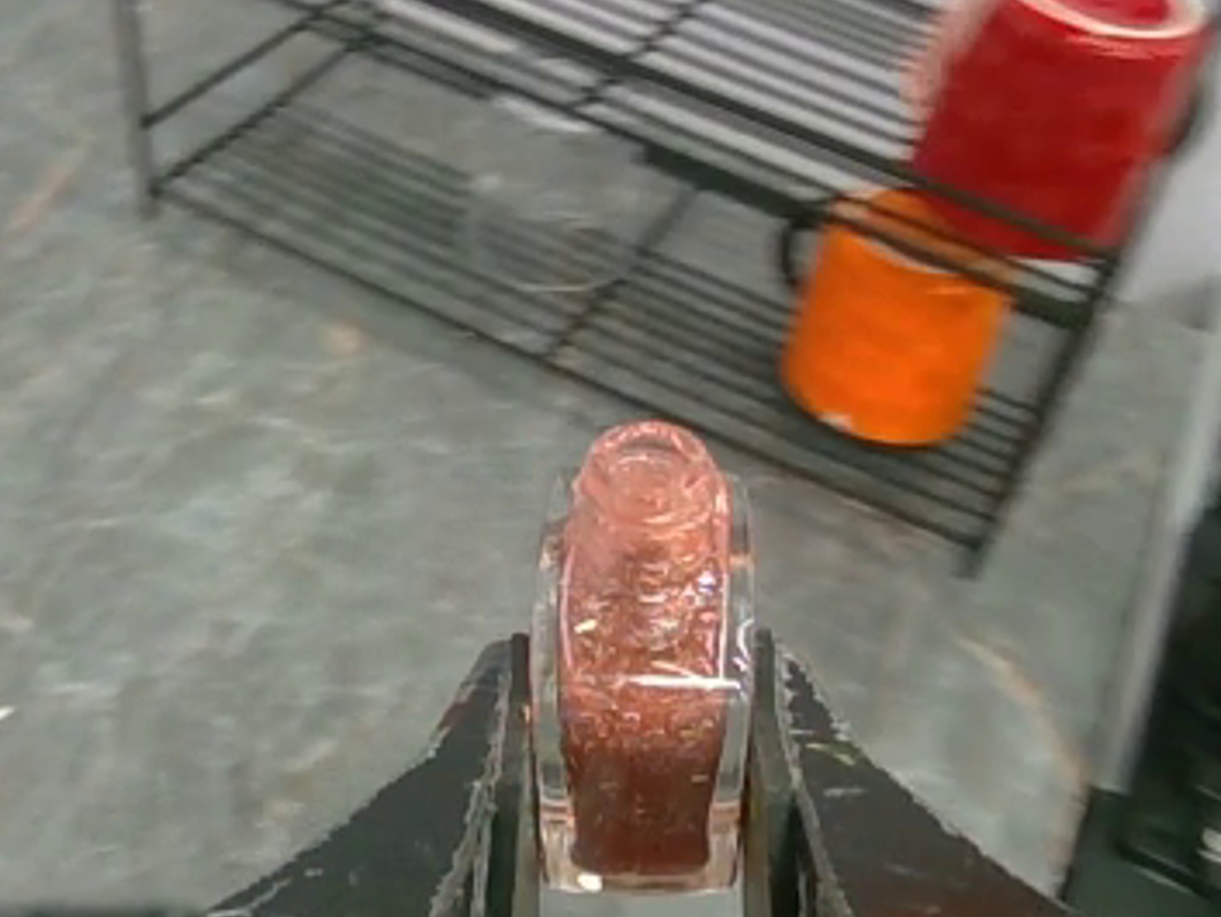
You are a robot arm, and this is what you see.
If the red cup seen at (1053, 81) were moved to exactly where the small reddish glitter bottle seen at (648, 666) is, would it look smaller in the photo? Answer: No
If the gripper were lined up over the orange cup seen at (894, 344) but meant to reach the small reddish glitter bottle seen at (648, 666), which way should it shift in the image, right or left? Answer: Left
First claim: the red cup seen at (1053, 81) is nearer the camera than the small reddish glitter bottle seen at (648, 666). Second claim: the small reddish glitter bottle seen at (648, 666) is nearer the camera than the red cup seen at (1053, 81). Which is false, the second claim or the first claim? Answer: The first claim
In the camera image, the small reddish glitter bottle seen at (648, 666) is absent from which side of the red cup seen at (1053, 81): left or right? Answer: Right
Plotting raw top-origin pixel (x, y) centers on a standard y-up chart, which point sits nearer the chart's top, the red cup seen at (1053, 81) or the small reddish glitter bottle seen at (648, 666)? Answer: The small reddish glitter bottle
